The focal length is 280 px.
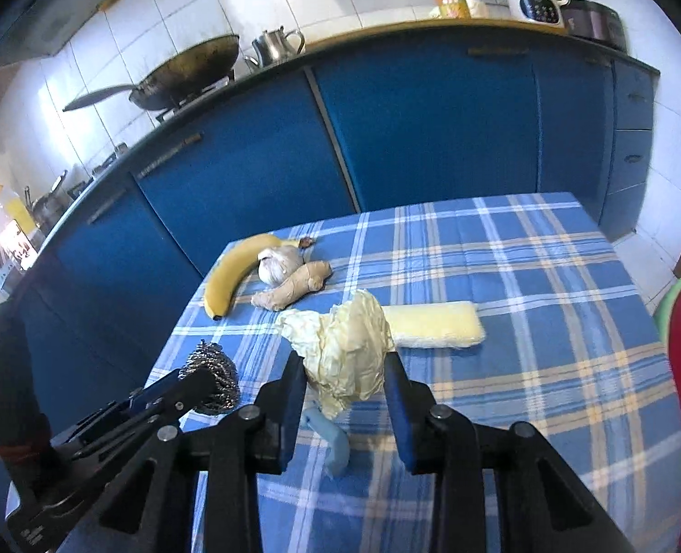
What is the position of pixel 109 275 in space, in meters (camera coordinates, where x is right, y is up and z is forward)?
(-0.586, 0.011, 0.531)

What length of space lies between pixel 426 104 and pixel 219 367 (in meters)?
0.509

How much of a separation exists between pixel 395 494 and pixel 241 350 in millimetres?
201

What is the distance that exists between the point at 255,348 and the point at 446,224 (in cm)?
25.2

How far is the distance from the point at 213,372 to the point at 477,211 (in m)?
0.325

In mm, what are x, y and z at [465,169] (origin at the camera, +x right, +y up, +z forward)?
(258, 225, 514)

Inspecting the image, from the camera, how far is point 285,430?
0.072 metres

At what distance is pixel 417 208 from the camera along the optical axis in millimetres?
350

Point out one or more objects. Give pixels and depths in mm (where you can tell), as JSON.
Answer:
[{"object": "yellow sponge", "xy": [431, 328], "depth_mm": 197}, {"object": "scrubber", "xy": [215, 373], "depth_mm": 171}, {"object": "small pale blue scrap", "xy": [333, 441]}]

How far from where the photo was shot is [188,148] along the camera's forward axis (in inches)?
16.17

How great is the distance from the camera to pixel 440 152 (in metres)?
0.486

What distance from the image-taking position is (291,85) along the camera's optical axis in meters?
0.379

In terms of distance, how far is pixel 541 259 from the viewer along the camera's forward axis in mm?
225

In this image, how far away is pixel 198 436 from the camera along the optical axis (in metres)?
0.067

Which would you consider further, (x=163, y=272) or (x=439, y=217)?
(x=163, y=272)

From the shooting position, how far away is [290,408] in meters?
0.083

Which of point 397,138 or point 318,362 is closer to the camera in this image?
point 318,362

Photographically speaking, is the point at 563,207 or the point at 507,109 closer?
the point at 563,207
